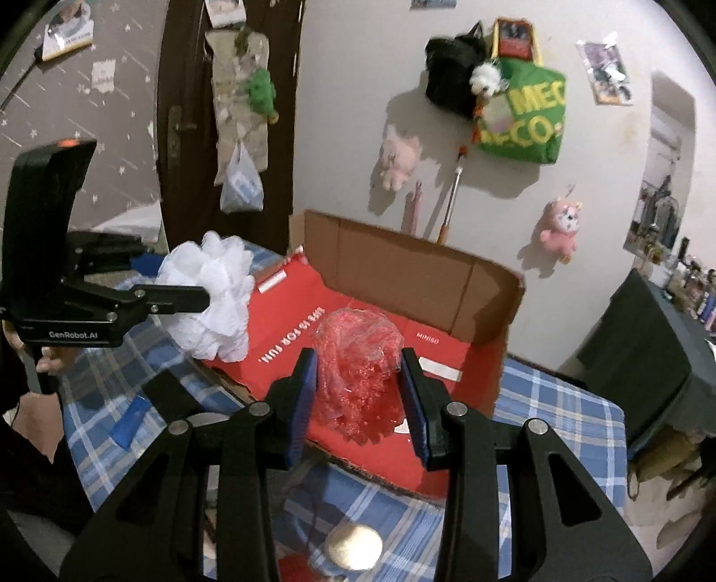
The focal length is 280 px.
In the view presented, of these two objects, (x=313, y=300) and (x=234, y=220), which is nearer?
(x=313, y=300)

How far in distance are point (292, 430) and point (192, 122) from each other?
1243mm

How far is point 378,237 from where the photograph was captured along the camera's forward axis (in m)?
0.40

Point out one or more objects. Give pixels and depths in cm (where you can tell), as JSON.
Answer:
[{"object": "red mesh bath pouf", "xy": [358, 358]}, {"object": "white pouf", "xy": [215, 291], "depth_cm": 16.3}]

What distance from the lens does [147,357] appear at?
313mm

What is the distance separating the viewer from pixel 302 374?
0.317 ft

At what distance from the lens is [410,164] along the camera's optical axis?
1078 mm

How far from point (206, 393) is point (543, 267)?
4.108 feet

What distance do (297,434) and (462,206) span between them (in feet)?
3.94

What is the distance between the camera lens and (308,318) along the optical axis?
0.42 meters

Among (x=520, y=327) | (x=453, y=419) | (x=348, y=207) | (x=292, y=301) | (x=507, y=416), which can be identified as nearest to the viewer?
(x=453, y=419)

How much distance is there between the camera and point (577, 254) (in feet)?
2.91

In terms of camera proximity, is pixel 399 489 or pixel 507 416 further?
pixel 507 416

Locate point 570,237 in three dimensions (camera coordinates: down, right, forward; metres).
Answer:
(-0.187, 0.830, 0.821)

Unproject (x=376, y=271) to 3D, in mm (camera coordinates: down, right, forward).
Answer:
(-23, 32, 428)

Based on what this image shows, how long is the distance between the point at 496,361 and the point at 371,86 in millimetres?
1273

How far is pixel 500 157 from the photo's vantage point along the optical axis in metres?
0.92

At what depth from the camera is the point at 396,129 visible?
110.0 centimetres
